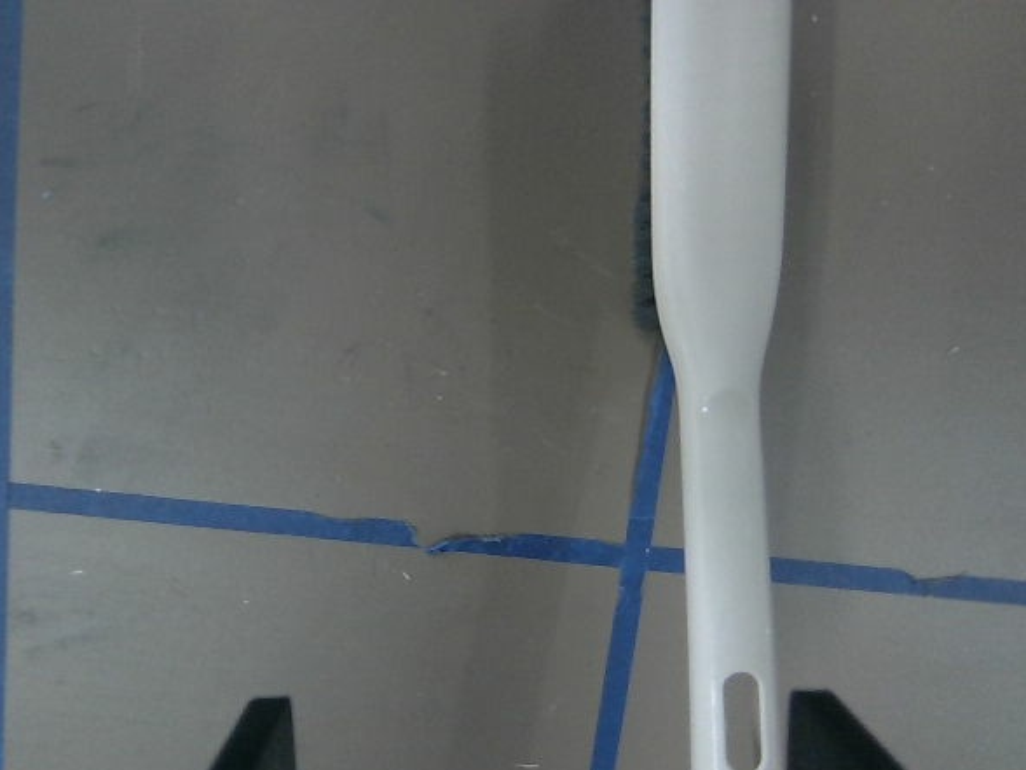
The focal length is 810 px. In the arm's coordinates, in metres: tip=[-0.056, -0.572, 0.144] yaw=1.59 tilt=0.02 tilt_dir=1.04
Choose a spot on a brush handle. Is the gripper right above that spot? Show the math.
Brush handle: at (719, 51)
Spot straight below the gripper: (501, 534)
Offset right in the picture ≈ 0.060 m
Offset up in the picture ≈ 0.154 m
Picture right, in the arm's axes = (cos(yaw), sin(yaw)) = (cos(1.59), sin(1.59)) = (-0.019, 1.000)
Picture up, in the arm's axes = (-sin(yaw), cos(yaw)) = (-1.000, -0.019)
Move = offset right × picture right + offset up × picture up = 0.060 × (-0.019, 1.000) + 0.154 × (-1.000, -0.019) = (-0.155, 0.057) m
New position = tip + move = (-0.056, -0.572) + (-0.155, 0.057) = (-0.211, -0.515) m
Length of the move = √((-0.155)² + 0.057²) = 0.165 m
Lined up (within 0.02 m)? 0.165 ≥ 0.02, so no
